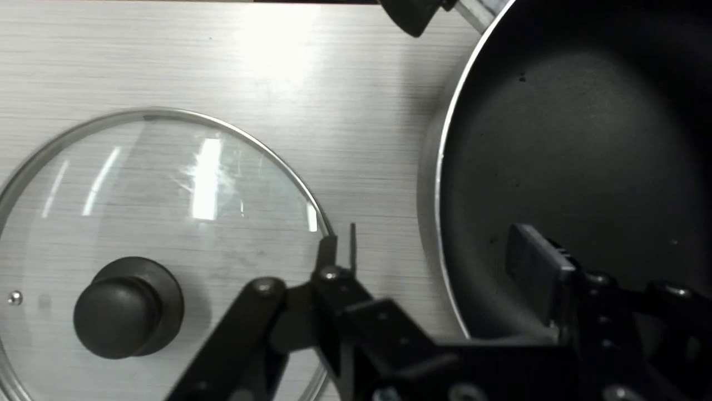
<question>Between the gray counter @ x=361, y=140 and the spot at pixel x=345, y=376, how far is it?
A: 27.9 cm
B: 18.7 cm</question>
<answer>B</answer>
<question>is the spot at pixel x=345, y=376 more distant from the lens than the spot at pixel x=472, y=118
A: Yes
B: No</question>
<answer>B</answer>
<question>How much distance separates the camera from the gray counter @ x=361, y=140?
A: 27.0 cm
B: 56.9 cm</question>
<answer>A</answer>
